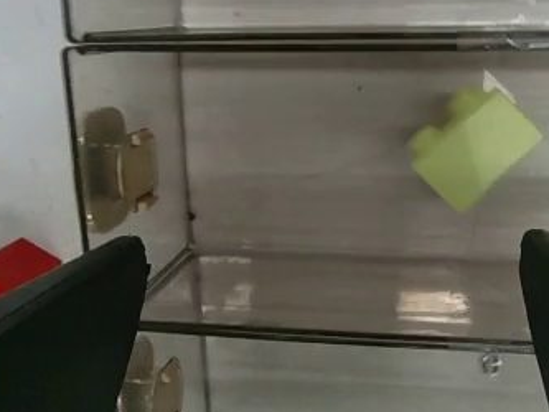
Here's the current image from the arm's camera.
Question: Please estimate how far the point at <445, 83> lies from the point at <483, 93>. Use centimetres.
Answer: 3.1 centimetres

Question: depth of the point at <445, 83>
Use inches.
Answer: 8.3 inches

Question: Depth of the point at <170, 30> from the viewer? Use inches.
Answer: 8.6 inches

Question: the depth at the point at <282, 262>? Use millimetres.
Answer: 242 millimetres

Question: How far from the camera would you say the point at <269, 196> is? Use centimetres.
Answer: 23.6 centimetres

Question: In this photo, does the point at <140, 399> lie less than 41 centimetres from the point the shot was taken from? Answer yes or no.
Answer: Yes

